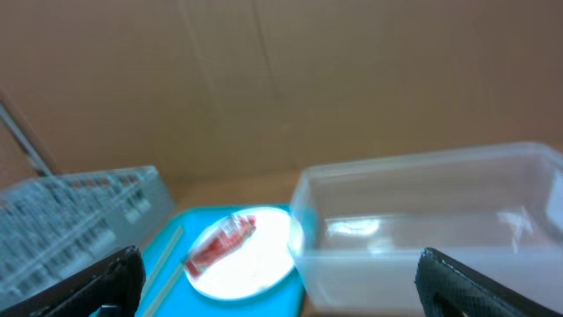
**Let me know the depth of the spot at (475, 42). Report lengths in cm.**
About 48.3 cm

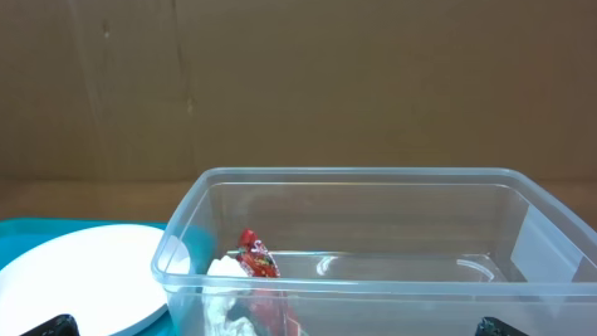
**Let me know the depth of the spot at (228, 86). Report lengths in cm.**
About 57.4 cm

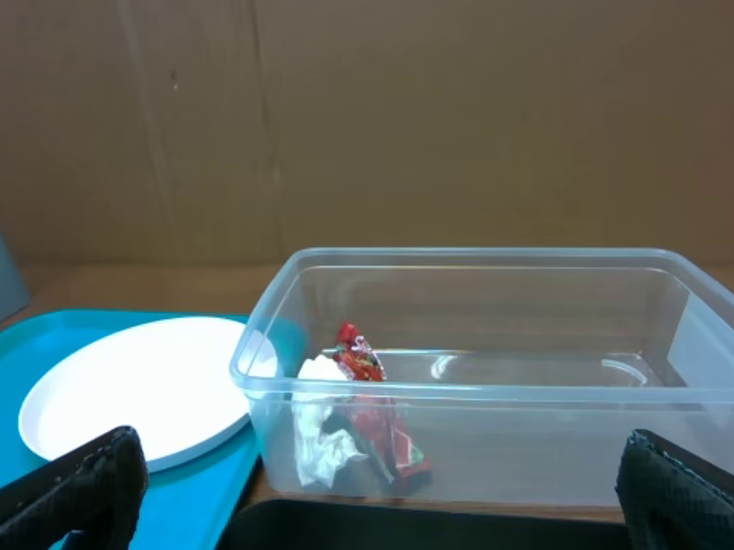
**Let me know the depth of the spot at (542, 71). Report lengths in cm.**
About 51.4 cm

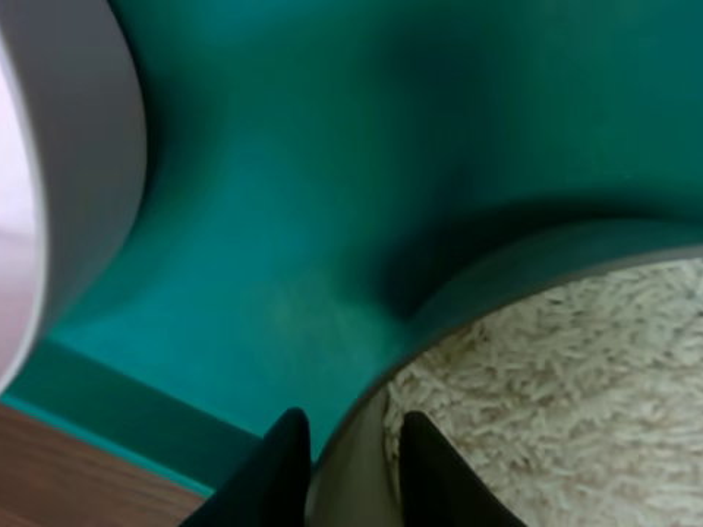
**Let me know the depth of the spot at (161, 198). Report lengths in cm.**
About 11.7 cm

